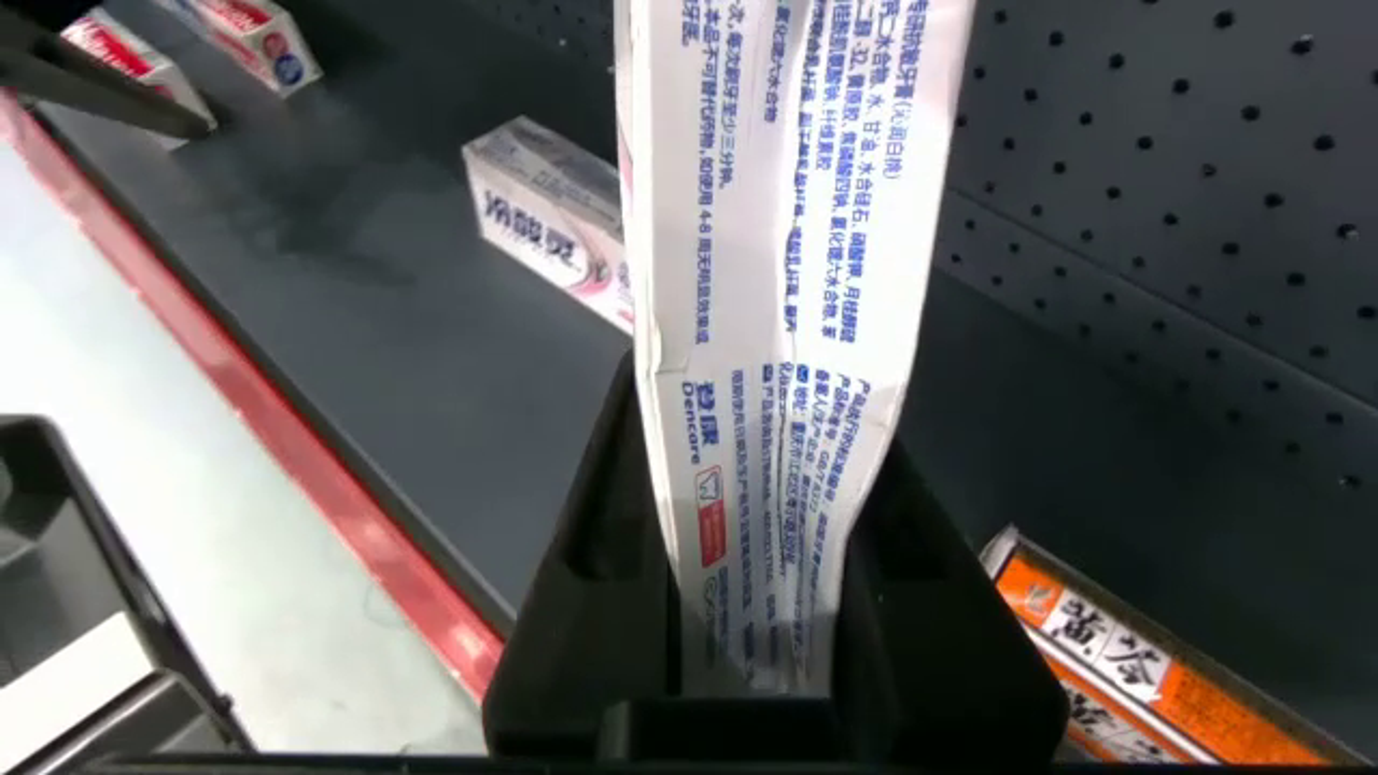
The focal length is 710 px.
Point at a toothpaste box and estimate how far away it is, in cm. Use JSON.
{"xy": [543, 186], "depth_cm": 36.1}
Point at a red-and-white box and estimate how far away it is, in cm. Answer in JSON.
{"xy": [261, 52], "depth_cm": 48.6}
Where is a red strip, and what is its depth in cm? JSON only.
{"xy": [466, 644], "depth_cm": 30.5}
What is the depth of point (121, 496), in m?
1.38
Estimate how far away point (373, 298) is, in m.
0.40
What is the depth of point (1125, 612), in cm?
23.1
